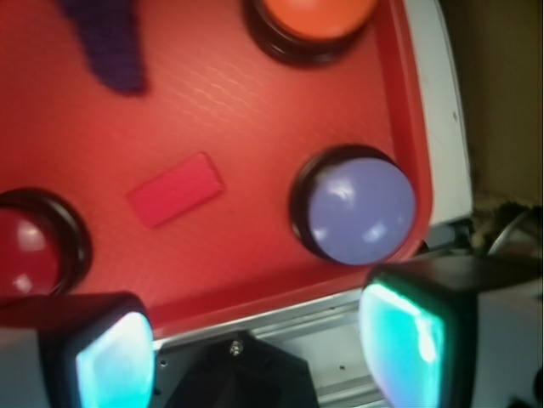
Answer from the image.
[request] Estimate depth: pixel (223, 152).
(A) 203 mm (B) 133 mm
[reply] A
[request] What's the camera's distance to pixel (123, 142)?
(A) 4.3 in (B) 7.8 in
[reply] B
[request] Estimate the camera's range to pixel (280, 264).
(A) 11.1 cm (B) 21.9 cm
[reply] B
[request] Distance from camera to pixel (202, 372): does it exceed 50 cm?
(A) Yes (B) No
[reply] B
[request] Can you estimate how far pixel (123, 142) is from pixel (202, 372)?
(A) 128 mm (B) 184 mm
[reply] B
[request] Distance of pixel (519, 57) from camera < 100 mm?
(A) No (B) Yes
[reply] A
